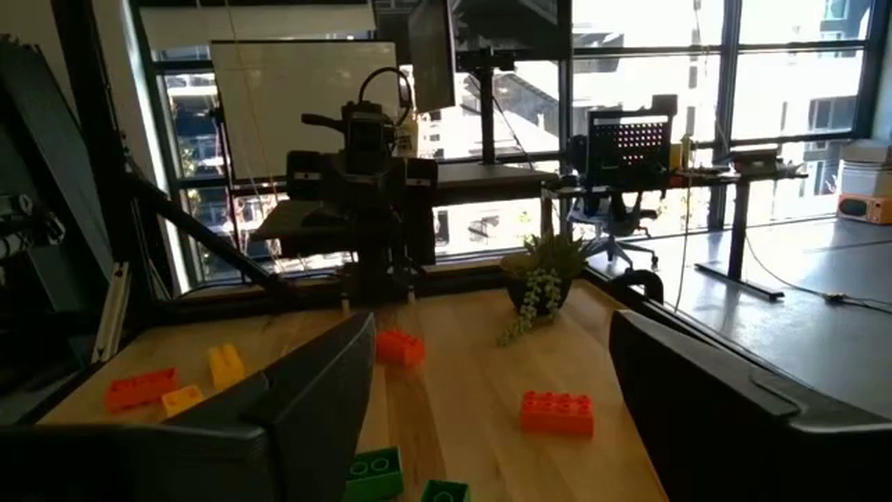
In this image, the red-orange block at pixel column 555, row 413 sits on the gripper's right.
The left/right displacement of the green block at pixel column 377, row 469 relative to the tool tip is 7 centimetres left.
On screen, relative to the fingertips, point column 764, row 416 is lower.
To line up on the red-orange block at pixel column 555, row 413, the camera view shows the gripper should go down.
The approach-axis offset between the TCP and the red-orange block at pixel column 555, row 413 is 23 centimetres.
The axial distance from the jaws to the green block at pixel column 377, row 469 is 17 centimetres.
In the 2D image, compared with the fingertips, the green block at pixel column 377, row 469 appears lower.
